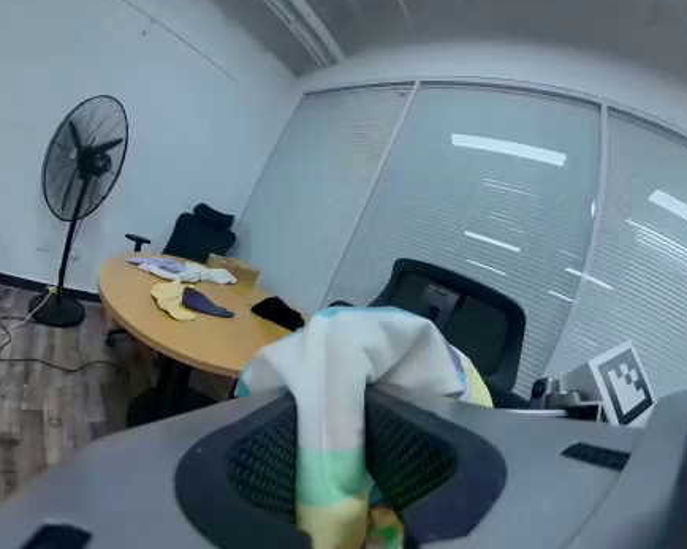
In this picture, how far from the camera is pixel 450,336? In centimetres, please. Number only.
40.3
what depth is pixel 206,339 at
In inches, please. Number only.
22.6
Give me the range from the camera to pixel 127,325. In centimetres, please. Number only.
44.5
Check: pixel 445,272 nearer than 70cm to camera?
yes
